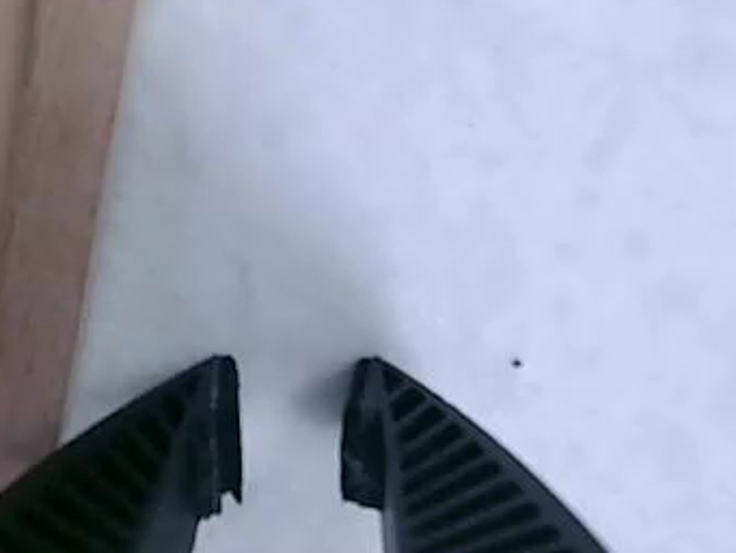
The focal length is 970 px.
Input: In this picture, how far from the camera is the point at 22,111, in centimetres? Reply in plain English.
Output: The distance from the camera to the point at 22,111 is 11.6 cm.
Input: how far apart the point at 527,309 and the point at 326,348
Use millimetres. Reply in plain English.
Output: The distance from the point at 527,309 to the point at 326,348 is 29 mm.
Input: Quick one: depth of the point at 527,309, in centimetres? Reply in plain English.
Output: The camera is separated from the point at 527,309 by 13.9 cm.
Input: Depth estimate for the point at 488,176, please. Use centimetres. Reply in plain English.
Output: From the viewpoint of this photo, the point at 488,176 is 13.0 cm away.
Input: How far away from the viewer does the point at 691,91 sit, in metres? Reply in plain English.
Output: Looking through the camera, the point at 691,91 is about 0.126 m away.
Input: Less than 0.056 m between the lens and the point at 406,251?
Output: no
